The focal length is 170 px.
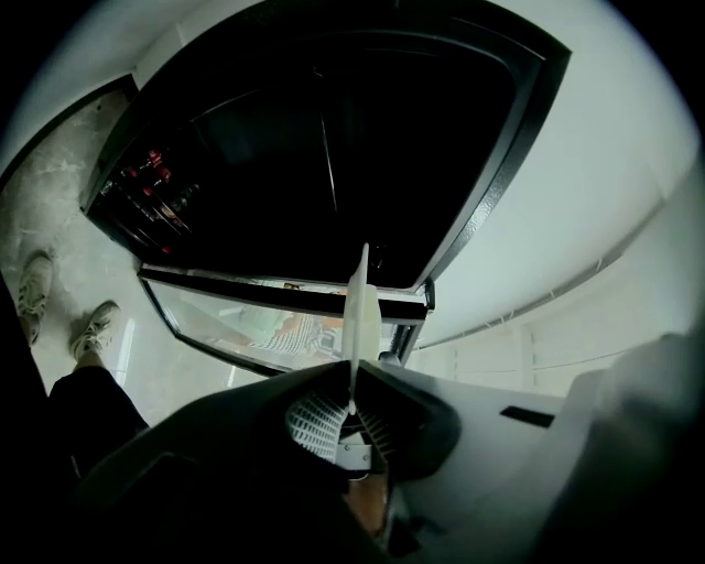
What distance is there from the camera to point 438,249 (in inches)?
7.57

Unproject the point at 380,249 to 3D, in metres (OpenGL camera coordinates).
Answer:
(0.054, 0.060, -0.307)

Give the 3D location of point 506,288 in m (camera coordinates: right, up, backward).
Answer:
(1.271, -0.058, -1.079)

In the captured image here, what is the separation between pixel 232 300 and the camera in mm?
335

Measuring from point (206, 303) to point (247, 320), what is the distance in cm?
18.0

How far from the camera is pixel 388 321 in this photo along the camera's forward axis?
292 millimetres

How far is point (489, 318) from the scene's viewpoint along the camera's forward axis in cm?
173.9

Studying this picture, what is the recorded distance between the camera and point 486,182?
10.2 centimetres

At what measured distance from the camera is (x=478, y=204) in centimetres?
12.3

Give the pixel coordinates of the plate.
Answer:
[360, 304]

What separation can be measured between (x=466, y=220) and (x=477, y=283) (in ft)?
4.151

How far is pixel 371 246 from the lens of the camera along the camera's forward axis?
309 millimetres

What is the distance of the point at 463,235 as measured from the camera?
0.161 m
